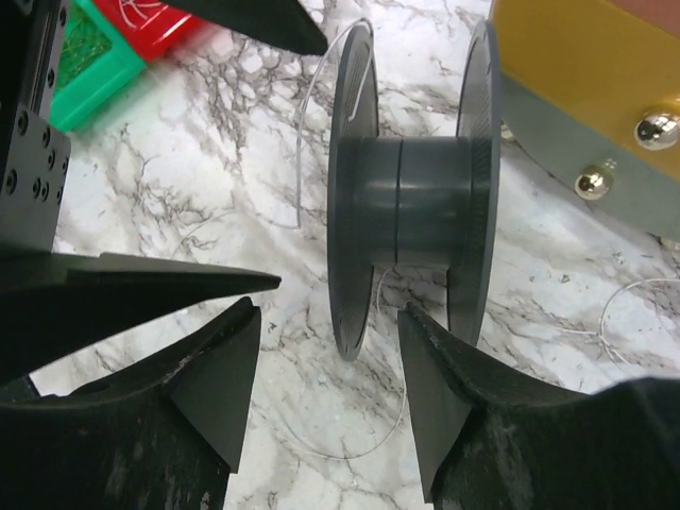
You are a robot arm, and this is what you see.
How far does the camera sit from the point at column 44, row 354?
0.092 metres
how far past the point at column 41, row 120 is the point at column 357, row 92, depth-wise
0.092 metres
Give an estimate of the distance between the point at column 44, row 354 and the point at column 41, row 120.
0.067 metres
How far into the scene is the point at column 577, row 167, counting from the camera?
0.297 metres
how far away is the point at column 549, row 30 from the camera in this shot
0.221 metres
